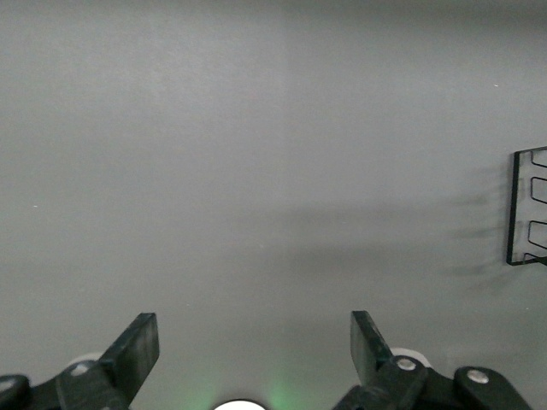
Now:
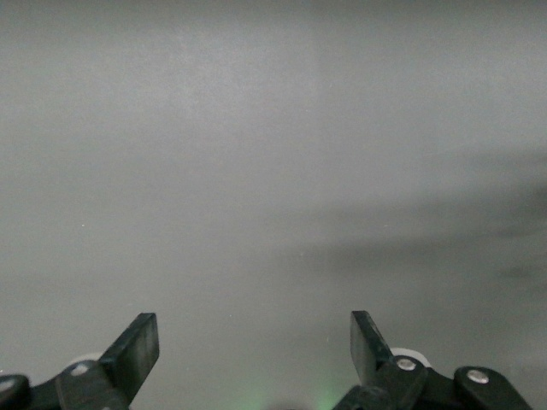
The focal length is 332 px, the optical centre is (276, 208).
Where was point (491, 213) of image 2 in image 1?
[439, 216]
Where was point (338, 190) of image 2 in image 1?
[299, 185]
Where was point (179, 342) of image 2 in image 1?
hidden
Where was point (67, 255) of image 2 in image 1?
[15, 237]
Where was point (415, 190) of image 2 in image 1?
[372, 189]
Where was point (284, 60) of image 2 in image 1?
[254, 54]
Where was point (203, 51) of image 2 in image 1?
[174, 37]
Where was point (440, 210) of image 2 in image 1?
[394, 210]
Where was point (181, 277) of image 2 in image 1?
[139, 263]
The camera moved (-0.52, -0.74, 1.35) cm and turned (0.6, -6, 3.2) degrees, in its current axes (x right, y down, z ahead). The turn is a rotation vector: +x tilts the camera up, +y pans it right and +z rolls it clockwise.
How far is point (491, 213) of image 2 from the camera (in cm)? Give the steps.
Same point in image 1: (439, 216)
Lens distortion: small
Corrected for the turn = (439, 216) rotated by (-0.6, 6, -3.2) degrees = (485, 209)
Parallax in x = 485 - 491 = -6 px, too small to triangulate
Depth: about 57.8 cm
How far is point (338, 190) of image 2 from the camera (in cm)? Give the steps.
Same point in image 1: (299, 185)
Lens distortion: small
Corrected for the turn = (299, 185) rotated by (-0.6, 6, -3.2) degrees = (333, 186)
Parallax in x = 333 - 338 = -5 px, too small to triangulate
Depth: about 57.4 cm
